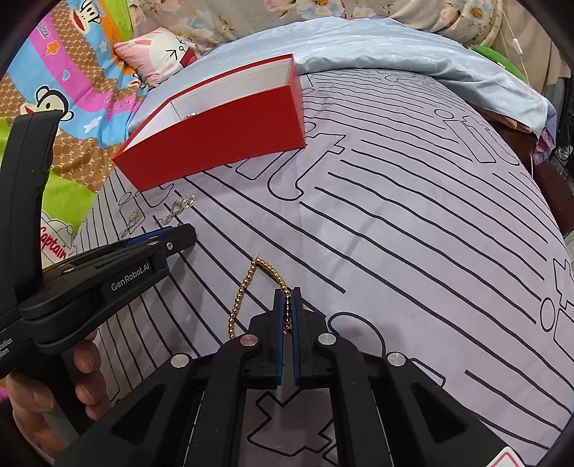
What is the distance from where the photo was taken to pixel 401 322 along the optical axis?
10.7 cm

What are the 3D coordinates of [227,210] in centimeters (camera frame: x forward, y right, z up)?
(18.5, -5.2, 2.7)

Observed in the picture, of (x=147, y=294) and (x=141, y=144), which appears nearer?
(x=147, y=294)

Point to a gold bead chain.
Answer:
[241,289]

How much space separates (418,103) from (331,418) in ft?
1.080

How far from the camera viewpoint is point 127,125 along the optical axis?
40.3 cm

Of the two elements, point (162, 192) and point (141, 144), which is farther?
point (162, 192)

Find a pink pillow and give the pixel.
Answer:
[158,58]

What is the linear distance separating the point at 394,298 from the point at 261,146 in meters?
0.174

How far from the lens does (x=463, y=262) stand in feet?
0.363

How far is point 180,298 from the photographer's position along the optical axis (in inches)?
5.97

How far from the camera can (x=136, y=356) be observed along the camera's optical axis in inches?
5.16

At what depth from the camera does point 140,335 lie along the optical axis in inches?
5.53

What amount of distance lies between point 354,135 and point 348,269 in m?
0.141

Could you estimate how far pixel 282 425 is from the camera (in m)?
0.090

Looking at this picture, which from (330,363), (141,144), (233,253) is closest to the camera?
(330,363)

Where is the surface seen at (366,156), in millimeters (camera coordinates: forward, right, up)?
(177, 68, 75)

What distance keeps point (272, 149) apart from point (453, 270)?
186 mm

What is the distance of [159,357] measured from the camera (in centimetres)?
12.8
